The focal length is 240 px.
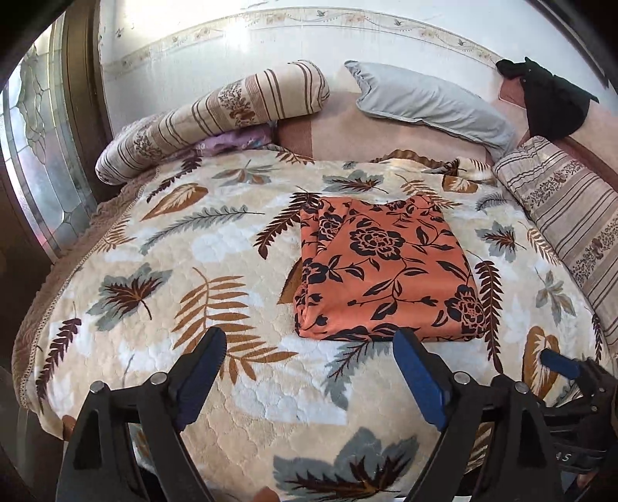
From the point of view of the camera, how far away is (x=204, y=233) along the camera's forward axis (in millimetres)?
402

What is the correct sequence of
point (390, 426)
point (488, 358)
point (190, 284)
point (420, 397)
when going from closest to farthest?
point (420, 397) → point (390, 426) → point (488, 358) → point (190, 284)

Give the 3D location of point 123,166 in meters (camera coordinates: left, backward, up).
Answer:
(0.582, -0.525, 0.311)

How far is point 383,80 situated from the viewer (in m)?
0.48

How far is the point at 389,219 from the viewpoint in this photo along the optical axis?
1.200 feet

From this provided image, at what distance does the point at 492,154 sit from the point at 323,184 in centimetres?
66.9

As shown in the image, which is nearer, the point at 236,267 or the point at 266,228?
the point at 236,267

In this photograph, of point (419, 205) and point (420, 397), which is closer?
point (420, 397)

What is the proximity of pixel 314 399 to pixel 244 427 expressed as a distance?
0.08 metres

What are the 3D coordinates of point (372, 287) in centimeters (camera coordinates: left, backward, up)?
(-7.4, -26.6, -2.5)

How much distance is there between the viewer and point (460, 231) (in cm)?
42.8

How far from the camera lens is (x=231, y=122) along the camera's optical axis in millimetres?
518

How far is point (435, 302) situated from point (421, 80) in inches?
28.55

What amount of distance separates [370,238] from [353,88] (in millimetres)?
805

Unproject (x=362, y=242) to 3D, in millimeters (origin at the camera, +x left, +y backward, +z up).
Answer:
(-74, -317, 31)

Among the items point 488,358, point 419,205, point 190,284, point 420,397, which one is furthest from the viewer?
point 419,205

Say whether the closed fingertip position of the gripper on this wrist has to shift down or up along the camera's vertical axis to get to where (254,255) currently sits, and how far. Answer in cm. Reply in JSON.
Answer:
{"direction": "up", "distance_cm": 5.1}

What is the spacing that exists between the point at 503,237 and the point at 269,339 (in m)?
0.55

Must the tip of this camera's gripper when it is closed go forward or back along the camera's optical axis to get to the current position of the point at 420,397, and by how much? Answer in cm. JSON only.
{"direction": "back", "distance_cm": 5.2}

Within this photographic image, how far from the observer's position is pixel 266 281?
327mm

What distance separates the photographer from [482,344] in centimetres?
24.0

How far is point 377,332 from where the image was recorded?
232 millimetres

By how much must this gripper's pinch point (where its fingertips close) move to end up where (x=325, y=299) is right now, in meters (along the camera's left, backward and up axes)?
(-0.018, -0.114, -0.001)

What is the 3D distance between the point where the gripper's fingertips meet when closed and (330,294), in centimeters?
12.3

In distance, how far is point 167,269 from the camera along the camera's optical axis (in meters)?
0.33

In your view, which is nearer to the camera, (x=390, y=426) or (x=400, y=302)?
(x=390, y=426)

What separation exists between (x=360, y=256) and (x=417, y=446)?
0.24 m
